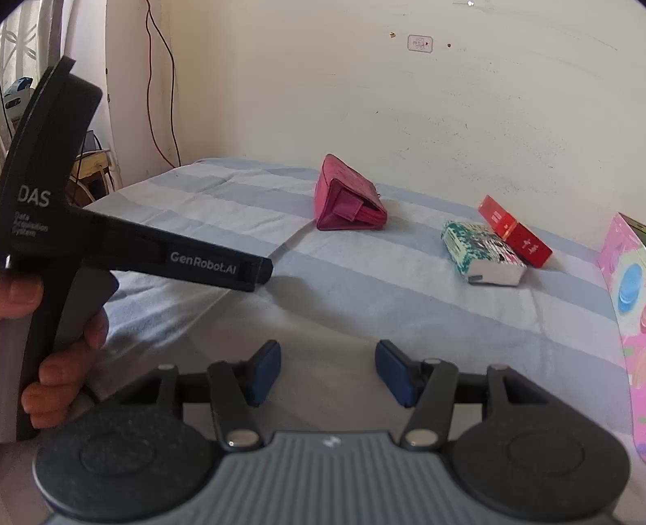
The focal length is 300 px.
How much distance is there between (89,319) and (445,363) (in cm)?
16.5

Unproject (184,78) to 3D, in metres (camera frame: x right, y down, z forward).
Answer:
(-0.296, -0.395, 0.513)

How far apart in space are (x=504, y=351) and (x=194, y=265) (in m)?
0.178

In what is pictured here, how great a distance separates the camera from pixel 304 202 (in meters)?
0.351

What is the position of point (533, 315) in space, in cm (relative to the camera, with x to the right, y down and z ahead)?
(15.5, 3.7, 18.2)

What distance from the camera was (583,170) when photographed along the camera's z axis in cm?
27.2

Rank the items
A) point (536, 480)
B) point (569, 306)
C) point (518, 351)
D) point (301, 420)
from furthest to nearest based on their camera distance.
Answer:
point (569, 306), point (518, 351), point (301, 420), point (536, 480)

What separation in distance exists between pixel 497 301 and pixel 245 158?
1.636 feet

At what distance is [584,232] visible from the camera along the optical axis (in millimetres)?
304

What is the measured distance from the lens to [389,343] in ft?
0.422

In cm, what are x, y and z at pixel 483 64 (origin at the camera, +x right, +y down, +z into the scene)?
(19.8, -25.2, 28.2)

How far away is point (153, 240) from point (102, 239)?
0.070ft

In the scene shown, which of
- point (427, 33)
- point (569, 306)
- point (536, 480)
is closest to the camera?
point (536, 480)

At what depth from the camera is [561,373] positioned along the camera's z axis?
0.136 metres

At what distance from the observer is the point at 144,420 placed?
0.178 ft

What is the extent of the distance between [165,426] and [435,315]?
0.569ft

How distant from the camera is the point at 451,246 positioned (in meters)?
0.241

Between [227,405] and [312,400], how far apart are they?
7.9 cm

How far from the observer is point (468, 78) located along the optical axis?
11.92 inches

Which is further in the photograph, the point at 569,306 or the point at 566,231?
the point at 566,231

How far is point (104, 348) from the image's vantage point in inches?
6.12

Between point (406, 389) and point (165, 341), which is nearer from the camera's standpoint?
point (406, 389)

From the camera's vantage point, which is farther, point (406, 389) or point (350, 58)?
point (350, 58)
